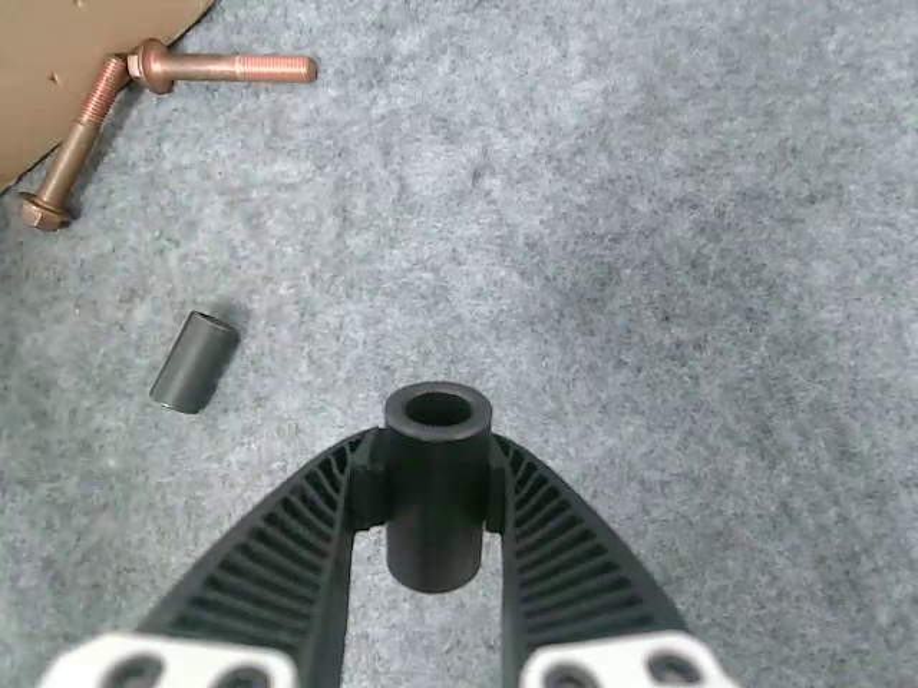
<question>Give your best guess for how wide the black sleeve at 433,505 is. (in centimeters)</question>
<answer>2.0 centimeters.</answer>
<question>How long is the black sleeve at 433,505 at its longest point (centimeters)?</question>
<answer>4.2 centimeters.</answer>
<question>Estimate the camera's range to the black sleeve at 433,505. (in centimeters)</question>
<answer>11.9 centimeters.</answer>
